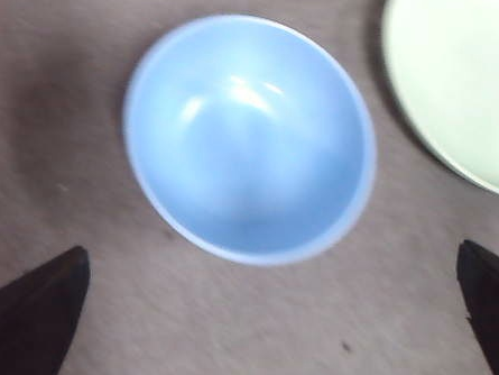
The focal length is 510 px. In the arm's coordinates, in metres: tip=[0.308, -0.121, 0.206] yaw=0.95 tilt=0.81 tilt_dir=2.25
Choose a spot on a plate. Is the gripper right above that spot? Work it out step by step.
Plate: at (497, 78)
Going straight down, the gripper lands at: (189, 317)
Error right in the image ≈ 0.230 m
Error up in the image ≈ 0.183 m
Image right, in the arm's axes = (cos(yaw), sin(yaw)) = (cos(0.95), sin(0.95)) = (0.582, 0.813)
Image up, in the arm's axes = (-sin(yaw), cos(yaw)) = (-0.813, 0.582)
Move = error right × image right + error up × image up = 0.230 × (0.582, 0.813) + 0.183 × (-0.813, 0.582) = (-0.015, 0.293) m
New position = tip + move = (0.308, -0.121) + (-0.015, 0.293) = (0.293, 0.172) m
Length of the move = √((-0.015)² + 0.293²) = 0.293 m
Lined up (within 0.02 m)? 0.293 ≥ 0.02, so no
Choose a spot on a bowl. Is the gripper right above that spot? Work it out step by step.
Bowl: at (250, 138)
Going straight down, the gripper lands at: (189, 317)
Error right in the image ≈ 0.029 m
Error up in the image ≈ 0.103 m
Image right, in the arm's axes = (cos(yaw), sin(yaw)) = (cos(0.95), sin(0.95)) = (0.582, 0.813)
Image up, in the arm's axes = (-sin(yaw), cos(yaw)) = (-0.813, 0.582)
Move = error right × image right + error up × image up = 0.029 × (0.582, 0.813) + 0.103 × (-0.813, 0.582) = (-0.067, 0.084) m
New position = tip + move = (0.308, -0.121) + (-0.067, 0.084) = (0.241, -0.037) m
Length of the move = √((-0.067)² + 0.084²) = 0.107 m
Lined up (within 0.02 m)? 0.107 ≥ 0.02, so no
